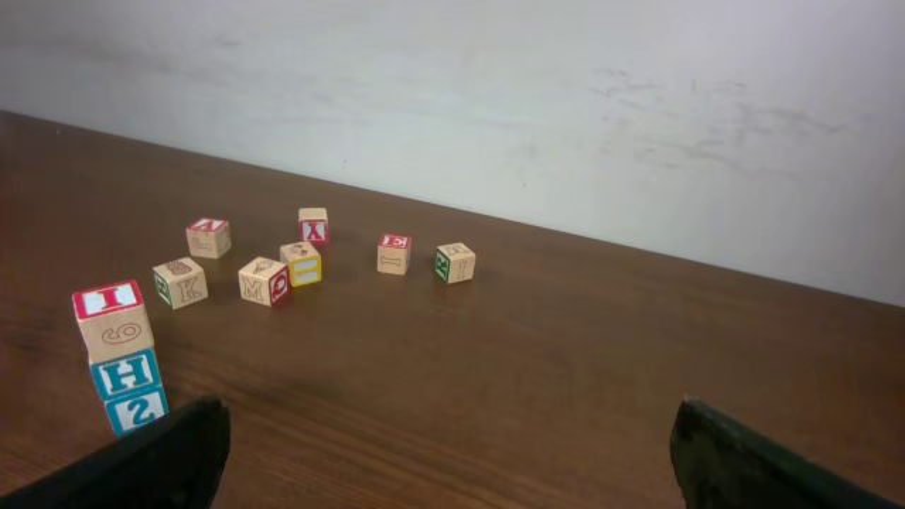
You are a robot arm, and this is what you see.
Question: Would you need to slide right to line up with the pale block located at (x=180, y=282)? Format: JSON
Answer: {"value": false}

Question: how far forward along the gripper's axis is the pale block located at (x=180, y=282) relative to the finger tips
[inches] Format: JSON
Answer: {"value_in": 10.4}

